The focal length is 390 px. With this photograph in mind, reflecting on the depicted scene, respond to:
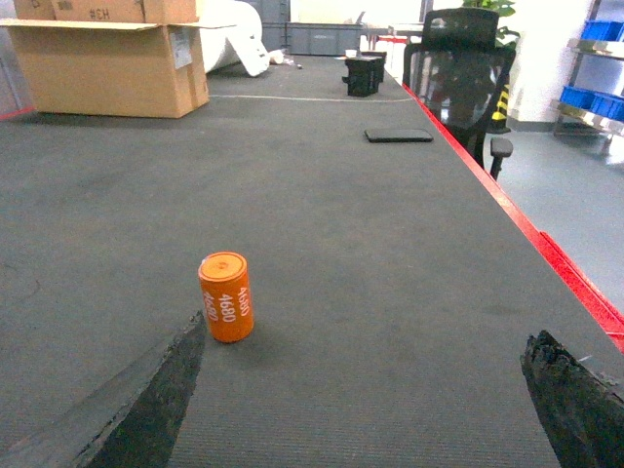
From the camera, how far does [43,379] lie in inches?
13.66

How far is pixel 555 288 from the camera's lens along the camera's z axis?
482 millimetres

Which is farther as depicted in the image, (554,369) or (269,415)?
(269,415)

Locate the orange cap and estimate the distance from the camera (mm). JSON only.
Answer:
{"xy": [224, 298], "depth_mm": 356}

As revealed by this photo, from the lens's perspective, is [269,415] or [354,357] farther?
[354,357]

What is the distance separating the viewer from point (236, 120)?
3.752 feet

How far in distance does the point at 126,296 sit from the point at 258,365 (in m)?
0.190

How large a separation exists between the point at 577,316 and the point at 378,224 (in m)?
0.288

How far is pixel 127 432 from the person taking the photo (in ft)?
0.222

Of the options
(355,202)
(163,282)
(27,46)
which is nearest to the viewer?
(163,282)

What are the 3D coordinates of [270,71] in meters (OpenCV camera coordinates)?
(-0.253, -0.898, 2.046)

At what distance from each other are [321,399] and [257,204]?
402 mm

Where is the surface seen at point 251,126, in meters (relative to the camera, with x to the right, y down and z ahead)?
(-0.190, -0.326, 1.094)

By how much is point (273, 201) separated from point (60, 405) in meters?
0.432

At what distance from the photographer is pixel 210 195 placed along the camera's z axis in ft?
2.289

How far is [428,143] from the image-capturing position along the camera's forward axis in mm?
993

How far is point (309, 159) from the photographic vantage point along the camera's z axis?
87.6cm

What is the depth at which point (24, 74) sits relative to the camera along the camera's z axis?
1119mm
